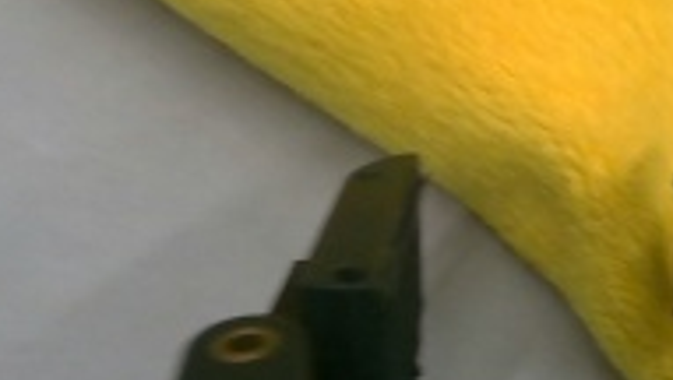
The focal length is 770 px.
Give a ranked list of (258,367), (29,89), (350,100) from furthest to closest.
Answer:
1. (29,89)
2. (350,100)
3. (258,367)

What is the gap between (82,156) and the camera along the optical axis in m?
0.14

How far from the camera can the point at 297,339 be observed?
6.9 centimetres

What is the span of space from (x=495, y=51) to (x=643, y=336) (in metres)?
0.05

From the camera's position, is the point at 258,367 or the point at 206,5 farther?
the point at 206,5

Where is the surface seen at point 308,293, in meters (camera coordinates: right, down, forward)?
(-0.002, 0.009, 0.072)

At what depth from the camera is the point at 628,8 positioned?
0.12 m

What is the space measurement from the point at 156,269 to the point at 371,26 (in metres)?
0.05

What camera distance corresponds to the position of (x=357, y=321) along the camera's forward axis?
7.2 centimetres

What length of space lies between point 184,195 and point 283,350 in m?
0.07

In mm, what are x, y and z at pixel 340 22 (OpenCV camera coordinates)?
(1, -27, 124)

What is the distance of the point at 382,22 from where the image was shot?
12.1 cm

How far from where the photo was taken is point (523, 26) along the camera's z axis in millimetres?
118

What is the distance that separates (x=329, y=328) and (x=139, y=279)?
0.07m

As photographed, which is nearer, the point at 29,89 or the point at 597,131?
the point at 597,131

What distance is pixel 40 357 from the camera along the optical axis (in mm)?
125

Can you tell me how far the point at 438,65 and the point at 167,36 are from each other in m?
0.06

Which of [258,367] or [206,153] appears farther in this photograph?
[206,153]

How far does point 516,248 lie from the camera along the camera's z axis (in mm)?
125

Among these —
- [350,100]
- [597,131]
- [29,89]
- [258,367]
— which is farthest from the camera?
[29,89]

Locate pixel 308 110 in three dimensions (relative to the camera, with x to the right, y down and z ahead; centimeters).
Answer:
(-0.5, -1.4, 14.2)

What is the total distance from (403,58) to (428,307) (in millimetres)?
41

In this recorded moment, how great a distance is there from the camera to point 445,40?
0.12 meters
